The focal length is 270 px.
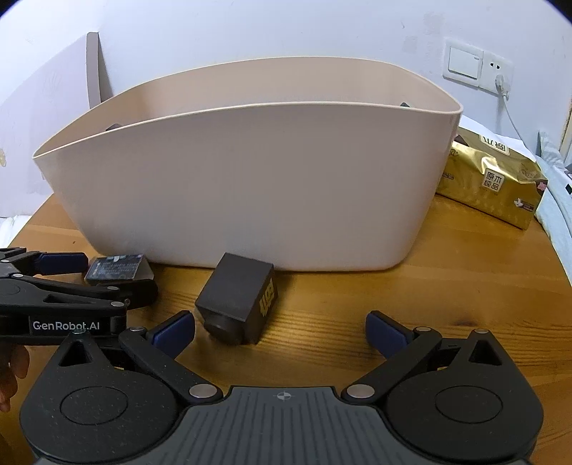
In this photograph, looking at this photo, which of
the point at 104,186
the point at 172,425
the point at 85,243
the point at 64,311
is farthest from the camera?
the point at 85,243

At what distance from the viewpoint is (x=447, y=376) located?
5.6 cm

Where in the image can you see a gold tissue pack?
(493, 179)

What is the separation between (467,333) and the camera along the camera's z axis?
14.2 cm

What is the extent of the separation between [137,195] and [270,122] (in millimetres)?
88

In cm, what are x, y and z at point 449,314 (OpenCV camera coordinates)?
(11.3, 4.3, 15.4)

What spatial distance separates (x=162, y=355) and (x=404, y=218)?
0.431 ft

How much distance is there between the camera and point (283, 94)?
25.8 cm

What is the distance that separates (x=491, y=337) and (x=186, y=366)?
158mm

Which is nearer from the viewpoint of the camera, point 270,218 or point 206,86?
point 270,218

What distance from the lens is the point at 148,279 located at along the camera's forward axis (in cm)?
16.4

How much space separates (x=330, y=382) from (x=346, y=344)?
0.084 feet

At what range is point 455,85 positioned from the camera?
382mm

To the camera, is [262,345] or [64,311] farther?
[262,345]

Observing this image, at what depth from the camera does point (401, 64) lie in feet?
1.28

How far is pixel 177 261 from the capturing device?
0.18m

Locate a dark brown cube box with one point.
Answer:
[237, 297]

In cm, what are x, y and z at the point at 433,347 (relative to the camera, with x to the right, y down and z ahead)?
(5.0, 3.2, 7.5)

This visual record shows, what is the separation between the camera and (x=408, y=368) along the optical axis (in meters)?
0.07
